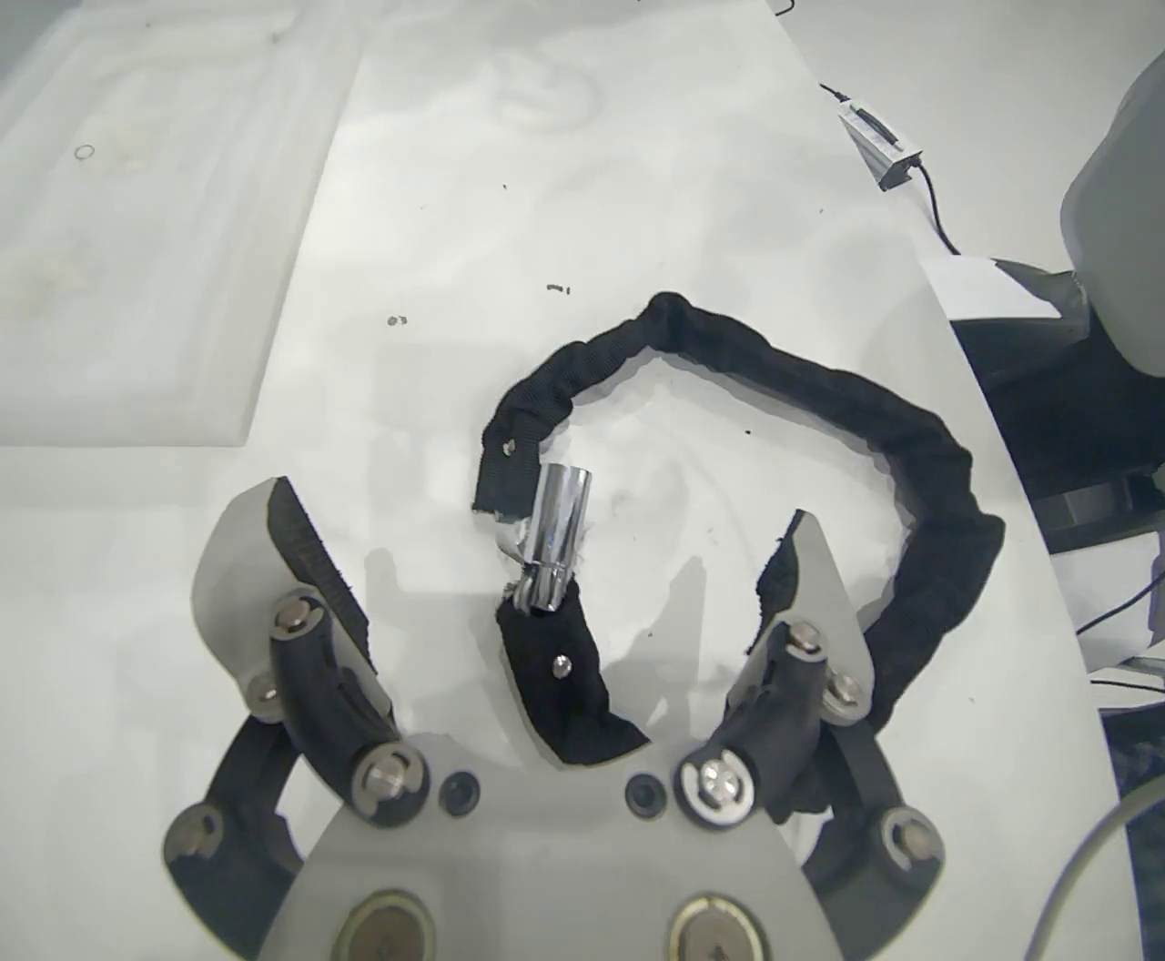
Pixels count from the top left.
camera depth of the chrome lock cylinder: 146 mm
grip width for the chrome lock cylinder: 19 mm
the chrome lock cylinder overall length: 49 mm
